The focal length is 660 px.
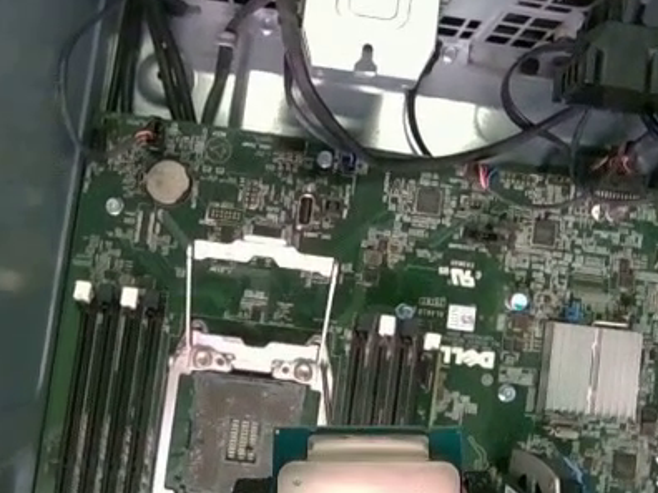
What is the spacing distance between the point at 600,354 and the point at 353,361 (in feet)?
0.380

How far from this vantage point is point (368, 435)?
15.9 centimetres

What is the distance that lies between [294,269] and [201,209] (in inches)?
2.04

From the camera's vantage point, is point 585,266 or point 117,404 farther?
point 585,266

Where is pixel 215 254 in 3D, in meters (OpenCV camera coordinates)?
(-0.053, 0.004, 0.309)

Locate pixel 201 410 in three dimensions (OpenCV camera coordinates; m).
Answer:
(-0.058, 0.075, 0.302)

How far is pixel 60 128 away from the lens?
27.8cm

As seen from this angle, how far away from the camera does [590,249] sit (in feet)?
1.051

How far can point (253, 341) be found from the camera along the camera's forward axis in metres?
0.307

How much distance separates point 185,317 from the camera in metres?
0.306

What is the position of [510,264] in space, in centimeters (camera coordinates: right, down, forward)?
(8.7, 0.9, 31.7)

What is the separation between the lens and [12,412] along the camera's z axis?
268 mm

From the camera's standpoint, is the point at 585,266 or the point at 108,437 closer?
the point at 108,437

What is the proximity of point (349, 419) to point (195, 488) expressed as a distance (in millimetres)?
77

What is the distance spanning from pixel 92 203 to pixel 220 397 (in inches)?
4.25

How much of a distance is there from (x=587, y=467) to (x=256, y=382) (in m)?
0.163

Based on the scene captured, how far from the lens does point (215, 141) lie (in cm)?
31.2

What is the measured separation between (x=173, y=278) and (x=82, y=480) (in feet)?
0.325

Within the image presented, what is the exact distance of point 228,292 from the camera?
0.308 m

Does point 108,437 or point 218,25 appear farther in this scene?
point 218,25

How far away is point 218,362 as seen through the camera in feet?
0.987
